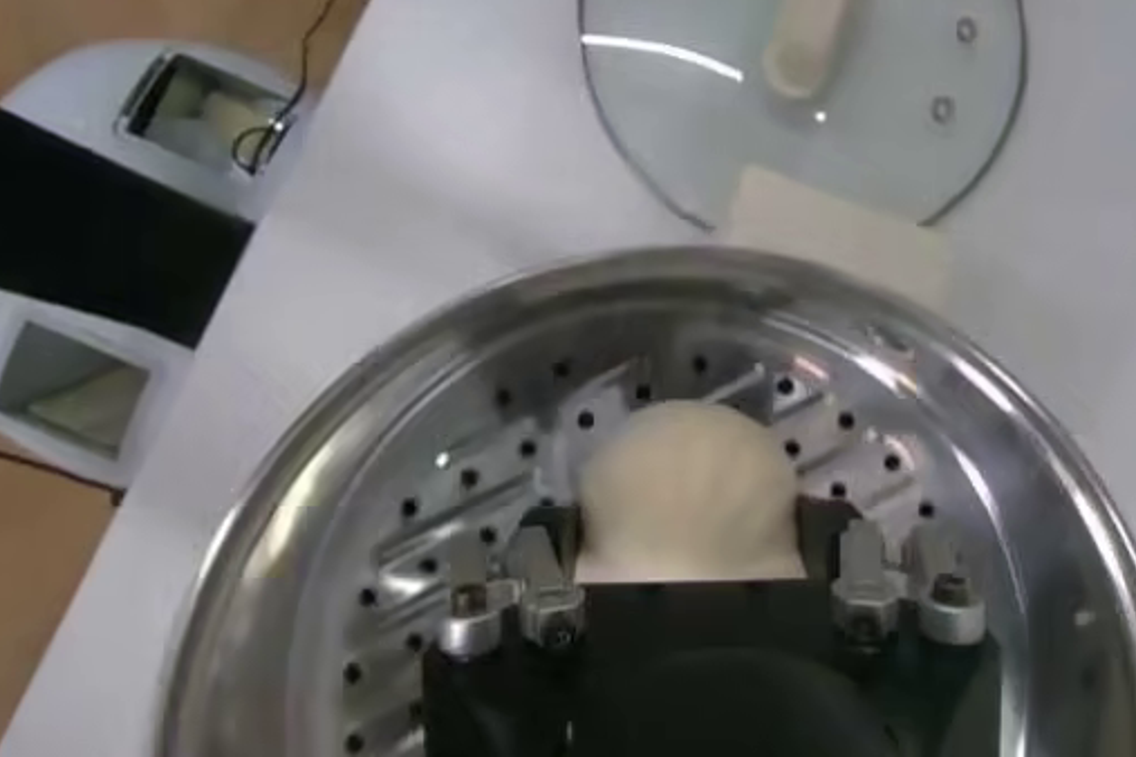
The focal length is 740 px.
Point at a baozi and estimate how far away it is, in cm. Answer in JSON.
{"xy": [686, 484], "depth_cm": 22.7}
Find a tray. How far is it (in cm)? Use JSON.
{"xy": [408, 578], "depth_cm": 28.3}
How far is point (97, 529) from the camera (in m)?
1.116
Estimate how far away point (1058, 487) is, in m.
0.234
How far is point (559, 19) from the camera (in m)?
0.458
